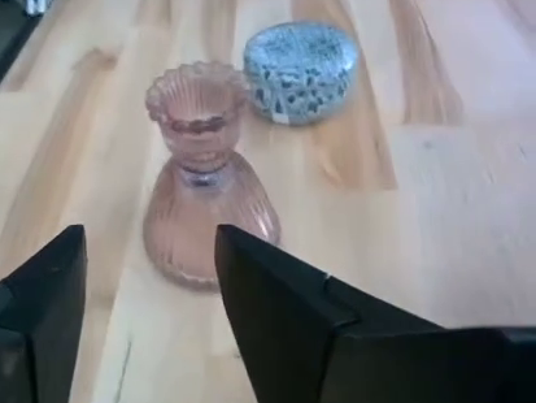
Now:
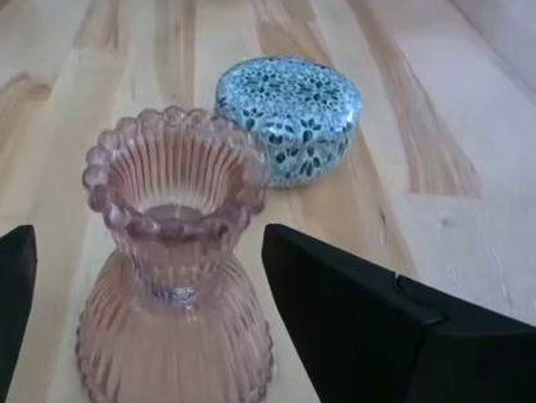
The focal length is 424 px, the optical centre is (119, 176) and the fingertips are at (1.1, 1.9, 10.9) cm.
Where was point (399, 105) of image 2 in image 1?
[406, 53]
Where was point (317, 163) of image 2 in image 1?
[320, 101]
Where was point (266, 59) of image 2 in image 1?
[288, 24]
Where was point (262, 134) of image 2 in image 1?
[276, 81]
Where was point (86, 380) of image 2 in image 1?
[152, 258]
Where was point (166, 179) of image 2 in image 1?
[196, 104]
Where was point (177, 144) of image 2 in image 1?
[201, 85]
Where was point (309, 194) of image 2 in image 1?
[319, 127]
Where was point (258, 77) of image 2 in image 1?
[277, 39]
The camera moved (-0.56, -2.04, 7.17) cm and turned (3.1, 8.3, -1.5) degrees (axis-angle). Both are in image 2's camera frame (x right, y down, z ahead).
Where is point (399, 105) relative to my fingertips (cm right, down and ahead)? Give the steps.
Match in image 1: (406, 53)
Lens distortion: small
With the camera's turn undone = (406, 53) rotated by (-3.1, -8.3, 1.5) degrees = (323, 92)
Parallax in x = 323 - 399 = -76 px
Pixels from centre = 323 - 119 = 204 px
Depth = (focal length * move right - pixels from centre * move ahead) / parallax = (424 * (-0.56) - 204 * 7.17) / (-76) = (-237.44 - 1462.68) / (-76) = -1700.12 / (-76) = 22.4 cm
Right of the camera ≈ 15.0 cm
Down from the camera ≈ -3.7 cm
From the fingertips = (right, down, depth) - fingertips = (15.0, -3.7, 22.4) - (1.1, 1.9, 10.9) = (13.9, -5.6, 11.5) cm
Between the fingers? no
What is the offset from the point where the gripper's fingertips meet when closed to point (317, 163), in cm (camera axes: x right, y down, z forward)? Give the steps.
Match in image 1: (320, 101)
Lens distortion: small
With the camera's turn undone = (320, 101) rotated by (-3.1, -8.3, 1.5) degrees = (249, 132)
Parallax in x = 249 - 317 = -68 px
Pixels from centre = 249 - 119 = 130 px
Depth = (focal length * move right - pixels from centre * move ahead) / parallax = (424 * (-0.56) - 130 * 7.17) / (-68) = (-237.44 - 932.1) / (-68) = -1169.54 / (-68) = 17.2 cm
Right of the camera = (x - centre x) * depth / focal length = (317 - 119) * 17.2 / 424 = 8.0 cm
Down from the camera = (y - centre y) * depth / focal length = (163 - 176) * 17.2 / 424 = -0.5 cm
From the fingertips = (right, down, depth) - fingertips = (8.0, -0.5, 17.2) - (1.1, 1.9, 10.9) = (6.9, -2.4, 6.3) cm
Between the fingers? no
